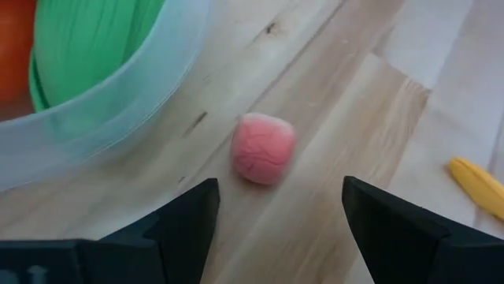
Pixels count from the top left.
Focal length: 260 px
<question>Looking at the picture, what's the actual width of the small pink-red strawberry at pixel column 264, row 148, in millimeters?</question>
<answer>25 millimeters.</answer>
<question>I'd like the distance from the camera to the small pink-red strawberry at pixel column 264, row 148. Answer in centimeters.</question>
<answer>10.1 centimeters.</answer>
